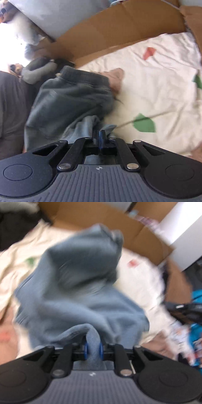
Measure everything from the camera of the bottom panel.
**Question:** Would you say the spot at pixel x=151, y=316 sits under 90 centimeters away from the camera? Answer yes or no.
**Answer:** Yes.

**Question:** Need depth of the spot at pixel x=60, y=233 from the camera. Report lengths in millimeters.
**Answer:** 538 millimeters.

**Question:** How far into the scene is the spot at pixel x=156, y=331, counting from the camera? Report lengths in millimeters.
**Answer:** 468 millimeters.

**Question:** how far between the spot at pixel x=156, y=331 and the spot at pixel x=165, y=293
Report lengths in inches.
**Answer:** 9.2 inches.

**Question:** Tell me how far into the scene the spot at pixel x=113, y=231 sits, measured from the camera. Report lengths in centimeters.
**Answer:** 59.1 centimeters.

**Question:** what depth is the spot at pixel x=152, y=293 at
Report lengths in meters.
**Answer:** 0.605 meters.

